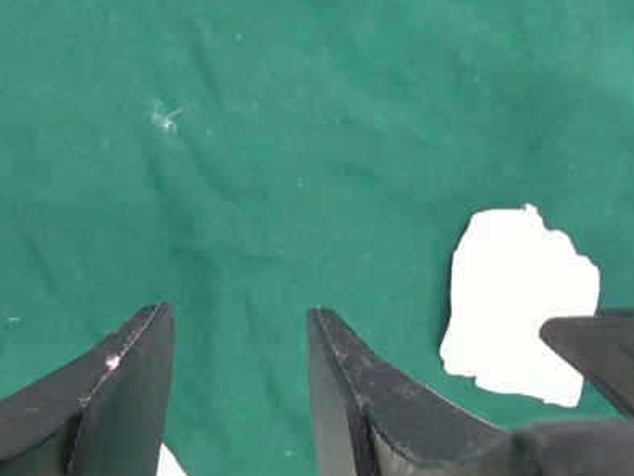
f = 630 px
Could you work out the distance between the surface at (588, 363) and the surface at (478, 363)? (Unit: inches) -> 2.0 in or so.
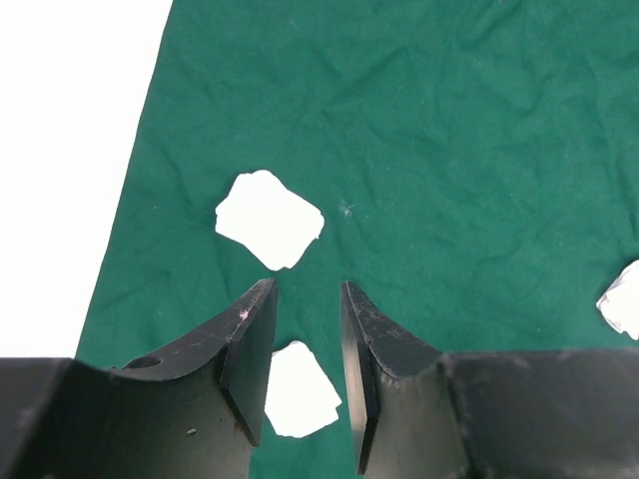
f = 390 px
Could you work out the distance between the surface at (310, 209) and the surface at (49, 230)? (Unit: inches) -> 7.0 in or so.
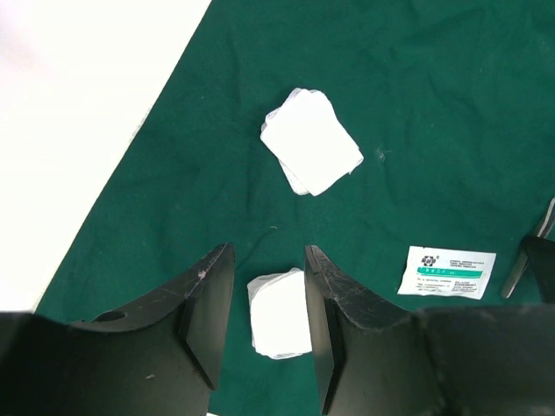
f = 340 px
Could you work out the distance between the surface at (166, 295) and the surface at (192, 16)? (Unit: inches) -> 7.5 in or so.
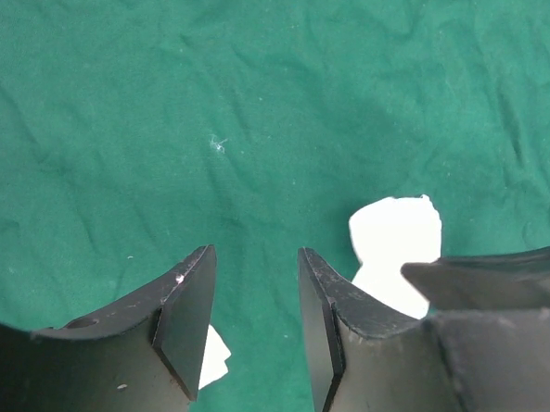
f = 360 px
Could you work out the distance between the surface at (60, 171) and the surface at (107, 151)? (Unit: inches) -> 1.2 in or so.
